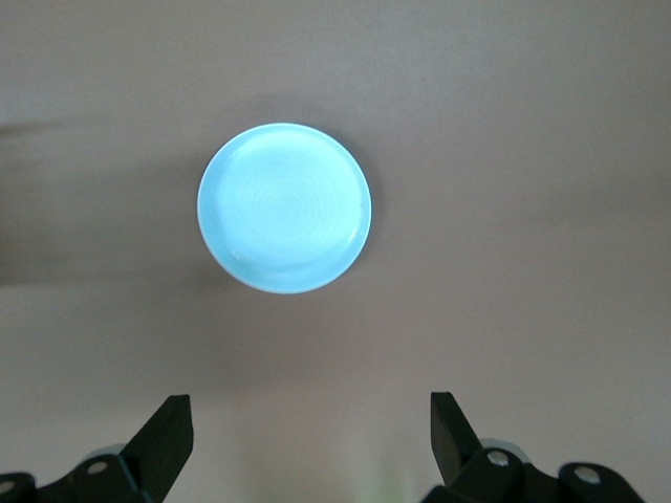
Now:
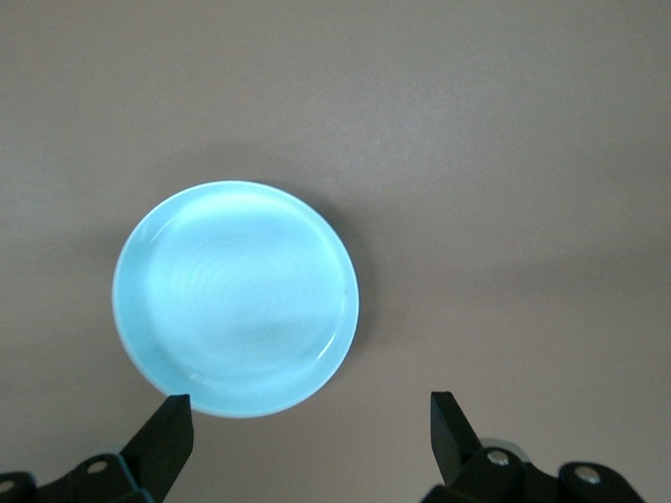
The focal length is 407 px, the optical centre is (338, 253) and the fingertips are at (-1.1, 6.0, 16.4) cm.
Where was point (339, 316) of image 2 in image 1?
[356, 224]
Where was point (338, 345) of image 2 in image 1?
[354, 245]
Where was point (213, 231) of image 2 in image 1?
[266, 160]
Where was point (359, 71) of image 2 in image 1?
[375, 40]
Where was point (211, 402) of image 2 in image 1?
[261, 282]
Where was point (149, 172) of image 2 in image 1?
[219, 116]
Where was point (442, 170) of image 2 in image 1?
[434, 116]
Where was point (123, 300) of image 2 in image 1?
[203, 209]
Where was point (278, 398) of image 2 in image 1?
[309, 281]
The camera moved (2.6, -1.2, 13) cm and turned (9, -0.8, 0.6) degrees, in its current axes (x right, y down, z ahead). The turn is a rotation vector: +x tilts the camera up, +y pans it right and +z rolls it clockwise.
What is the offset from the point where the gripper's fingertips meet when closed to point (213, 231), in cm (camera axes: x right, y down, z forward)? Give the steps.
In image 1: (266, 160)
Lens distortion: small
Without the rotation = (266, 160) rotated by (-9, 0.8, -0.6) degrees = (273, 226)
Parallax in x = 273 - 213 = 60 px
Pixels from centre = 273 - 338 = -65 px
Depth = (focal length * move right - pixels from centre * move ahead) / parallax = (407 * 2.6 - (-65) * 13) / 60 = (1058.2 - (-845)) / 60 = 1903.2 / 60 = 31.7 cm
Right of the camera = (x - centre x) * depth / focal length = (213 - 338) * 31.7 / 407 = -9.7 cm
Down from the camera = (y - centre y) * depth / focal length = (231 - 253) * 31.7 / 407 = -1.7 cm
From the fingertips = (right, down, depth) - fingertips = (-9.7, -1.7, 31.7) - (-1.1, 6.0, 16.4) = (-8.6, -7.7, 15.3) cm
Is that point where the fingertips would close? no
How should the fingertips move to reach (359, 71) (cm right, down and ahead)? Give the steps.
In image 1: (375, 40)
Lens distortion: small
Without the rotation = (375, 40) rotated by (-9, 0.8, -0.6) degrees = (376, 115)
Parallax in y = 115 - 71 = 44 px
Pixels from centre = 115 - 253 = -138 px
Depth = (focal length * move down - pixels from centre * move ahead) / parallax = (407 * (-1.2) - (-138) * 13) / 44 = (-488.4 - (-1794)) / 44 = 1305.6 / 44 = 29.7 cm
Right of the camera = (x - centre x) * depth / focal length = (359 - 338) * 29.7 / 407 = 1.5 cm
Down from the camera = (y - centre y) * depth / focal length = (71 - 253) * 29.7 / 407 = -13.3 cm
From the fingertips = (right, down, depth) - fingertips = (1.5, -13.3, 29.7) - (-1.1, 6.0, 16.4) = (2.6, -19.3, 13.3) cm
Is that point where the fingertips would close? no
